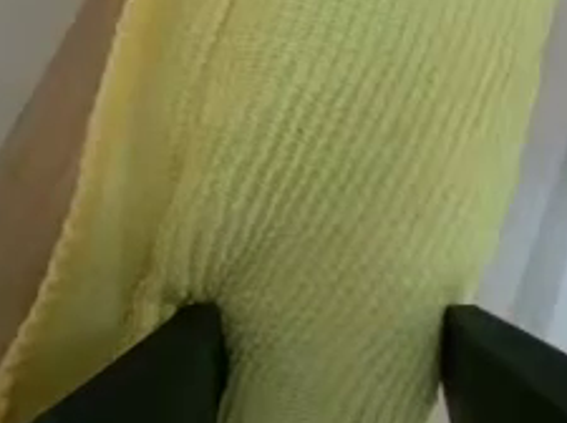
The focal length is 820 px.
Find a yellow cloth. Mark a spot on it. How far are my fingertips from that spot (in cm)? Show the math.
Where the fingertips would meet: at (320, 344), depth ≈ 11.0 cm
Yellow cloth: at (323, 71), depth ≈ 9.9 cm
Forward = object depth − fingertip depth = 9.9 − 11.0 = -1.1 cm
Right of the fingertips ≈ 0.0 cm
Down from the fingertips ≈ -3.5 cm
Total distance = √(forward² + right² + down²) = √((-1.1)² + 0.0² + (-3.5)²) = 3.7 cm
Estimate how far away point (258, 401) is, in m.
0.098
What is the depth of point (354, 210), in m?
0.100
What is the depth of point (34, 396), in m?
0.096
